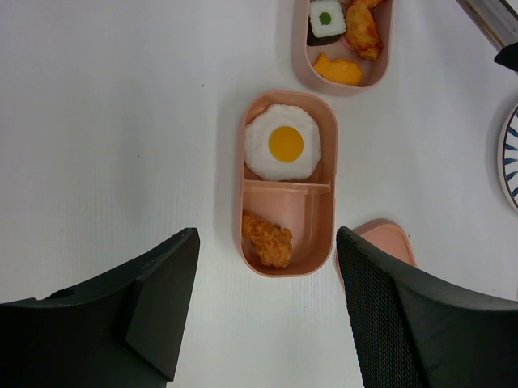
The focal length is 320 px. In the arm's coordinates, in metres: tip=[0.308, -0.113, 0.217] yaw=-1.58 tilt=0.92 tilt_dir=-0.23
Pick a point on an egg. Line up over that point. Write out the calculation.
Egg: pixel (282, 143)
Going straight down, the gripper lands at: (215, 215)
Offset right in the picture ≈ 0.071 m
Offset up in the picture ≈ 0.079 m
Picture right, in the arm's axes = (cos(yaw), sin(yaw)) = (cos(-1.58), sin(-1.58)) = (-0.009, -1.000)
Picture up, in the arm's axes = (-sin(yaw), cos(yaw)) = (1.000, -0.009)
Move = offset right × picture right + offset up × picture up = 0.071 × (-0.009, -1.000) + 0.079 × (1.000, -0.009) = (0.078, -0.072) m
New position = tip + move = (0.308, -0.113) + (0.078, -0.072) = (0.386, -0.185) m
Distance to move = √(0.078² + (-0.072)²) = 0.106 m
Already lined up (within 0.02 m)? 0.106 ≥ 0.02, so no
